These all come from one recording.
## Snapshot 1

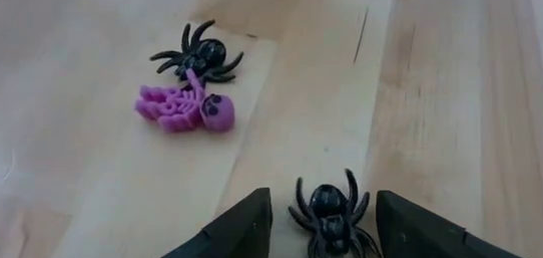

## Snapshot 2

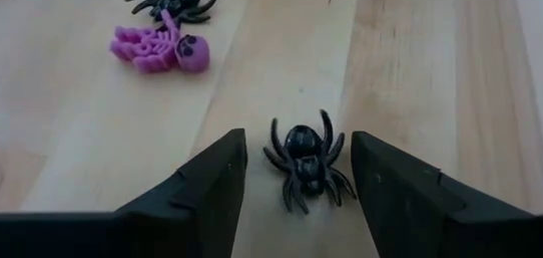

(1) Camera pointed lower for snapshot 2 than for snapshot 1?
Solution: Yes.
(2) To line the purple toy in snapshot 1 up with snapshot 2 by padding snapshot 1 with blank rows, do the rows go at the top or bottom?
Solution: Bottom.
